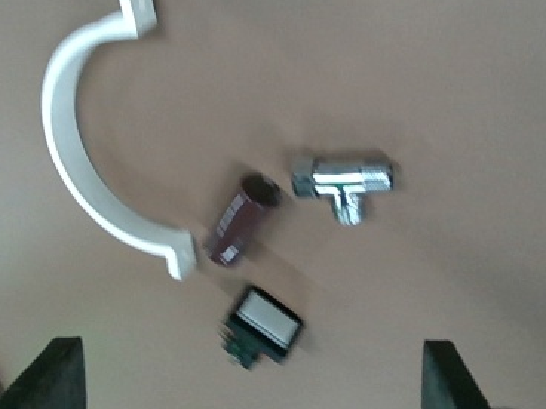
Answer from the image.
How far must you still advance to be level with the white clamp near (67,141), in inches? roughly 9.6 in
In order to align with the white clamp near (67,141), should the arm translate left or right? left
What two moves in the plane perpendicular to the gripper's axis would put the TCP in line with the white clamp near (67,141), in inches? left 5.8 in; up 2.0 in
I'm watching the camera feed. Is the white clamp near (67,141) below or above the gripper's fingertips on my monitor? above
